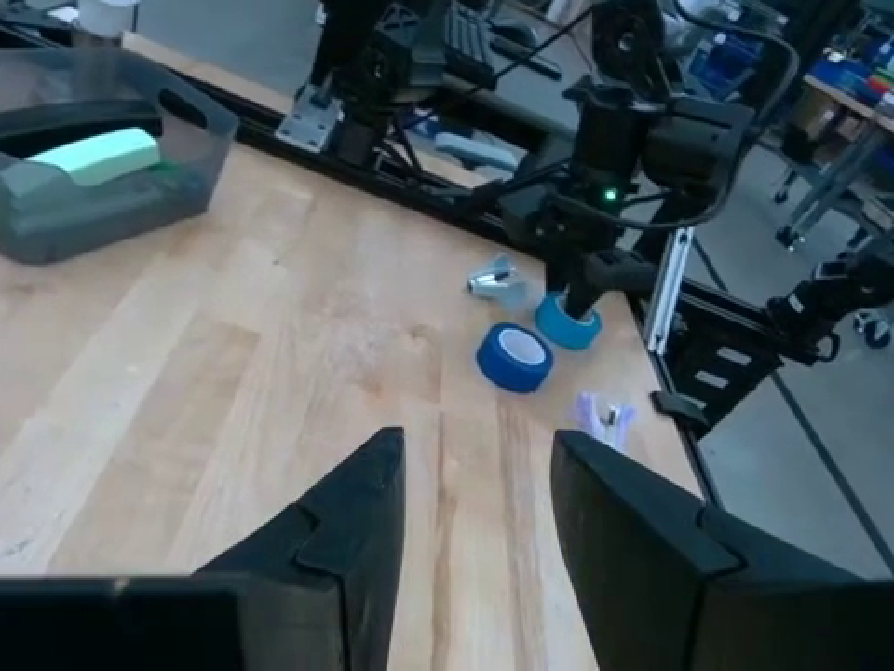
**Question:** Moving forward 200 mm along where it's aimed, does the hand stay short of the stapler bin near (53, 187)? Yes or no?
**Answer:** yes

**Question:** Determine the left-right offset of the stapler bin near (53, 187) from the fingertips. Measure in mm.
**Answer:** 237 mm to the left

